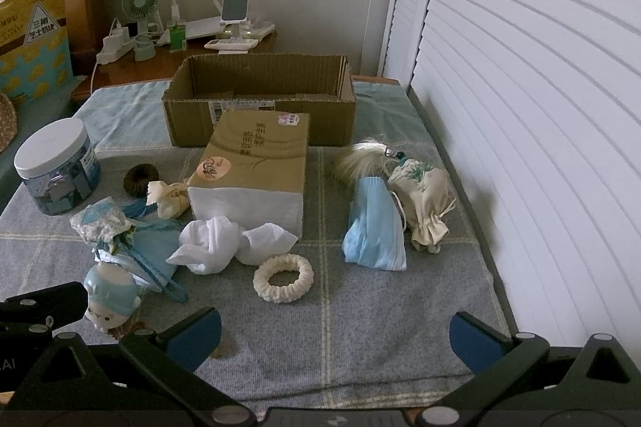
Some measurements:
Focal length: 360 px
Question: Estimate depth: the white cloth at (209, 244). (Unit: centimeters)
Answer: 26.1 cm from the camera.

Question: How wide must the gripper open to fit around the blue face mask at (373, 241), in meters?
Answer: About 0.046 m across.

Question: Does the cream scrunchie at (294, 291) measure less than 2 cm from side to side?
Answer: no

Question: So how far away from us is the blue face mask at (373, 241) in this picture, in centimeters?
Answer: Its depth is about 28.4 cm.

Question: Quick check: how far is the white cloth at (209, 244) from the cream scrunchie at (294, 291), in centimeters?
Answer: roughly 7.5 cm

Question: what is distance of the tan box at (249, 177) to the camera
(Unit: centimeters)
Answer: About 27.8 cm from the camera.

